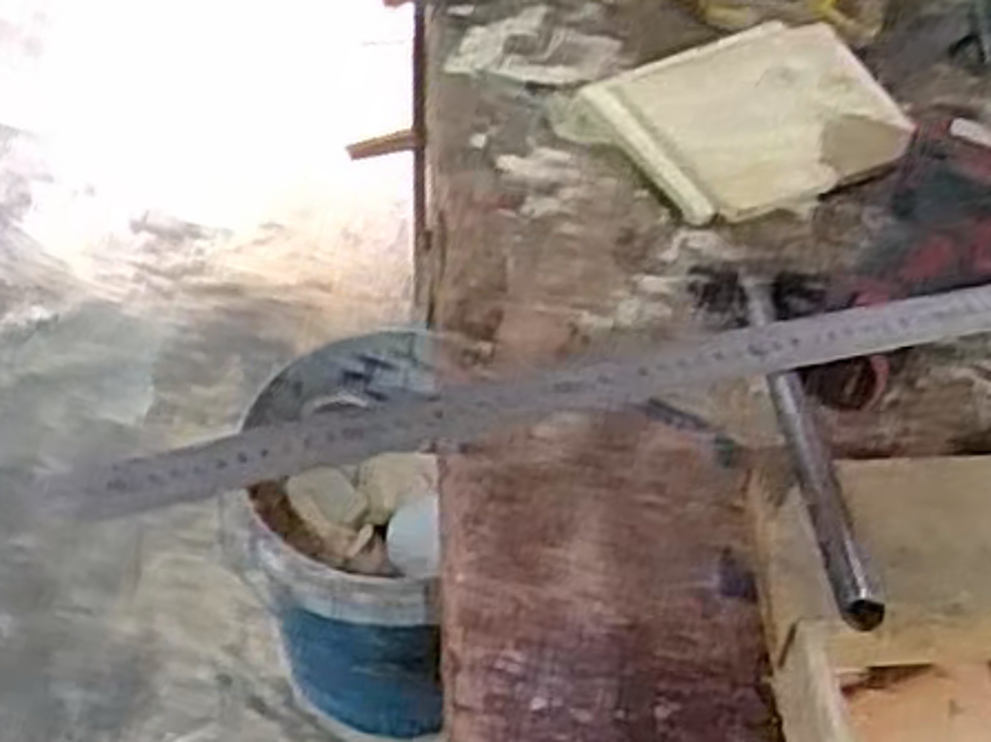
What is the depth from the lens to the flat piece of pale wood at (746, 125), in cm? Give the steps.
Edge pixels: (578, 94), (913, 129)
True span across the line of sight: about 19.3 cm
Span in pixels = sqrt((913 - 578)^2 + (129 - 94)^2) = 337 px
Focal length: about 1450 px
Distance from the camera = focal length * true span / span in pixels = 1450 * 19.3 / 337 = 83.0 cm
